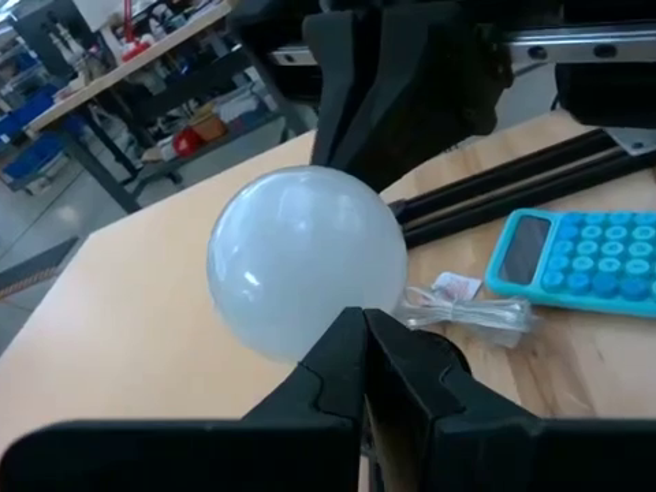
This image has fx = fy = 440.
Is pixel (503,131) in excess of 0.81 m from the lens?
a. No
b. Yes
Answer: a.
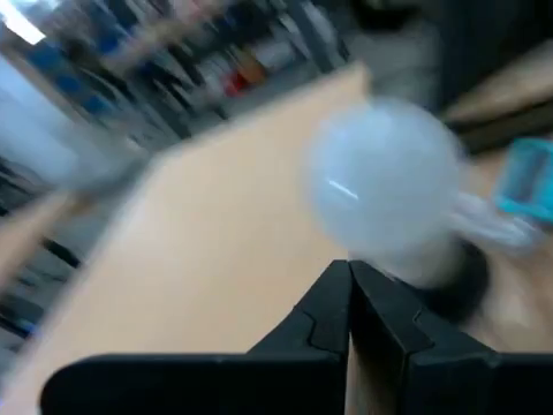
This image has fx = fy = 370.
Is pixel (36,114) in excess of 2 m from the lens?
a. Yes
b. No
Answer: a.
